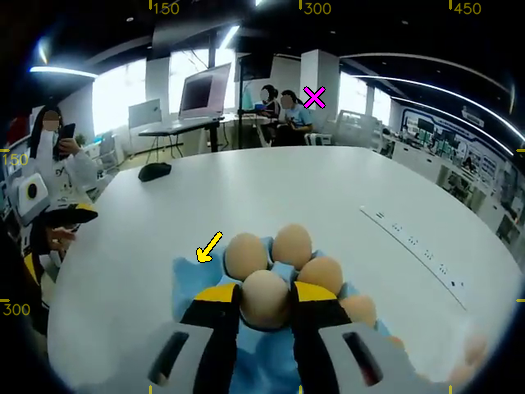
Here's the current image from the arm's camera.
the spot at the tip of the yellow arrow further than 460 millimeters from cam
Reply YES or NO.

NO.

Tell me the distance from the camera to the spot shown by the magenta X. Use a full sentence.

In camera coordinates, the spot shown by the magenta X has a depth of 3393 millimeters.

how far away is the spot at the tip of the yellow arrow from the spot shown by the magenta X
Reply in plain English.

Straight-line distance, the spot shown by the magenta X to the spot at the tip of the yellow arrow: 4276 millimeters.

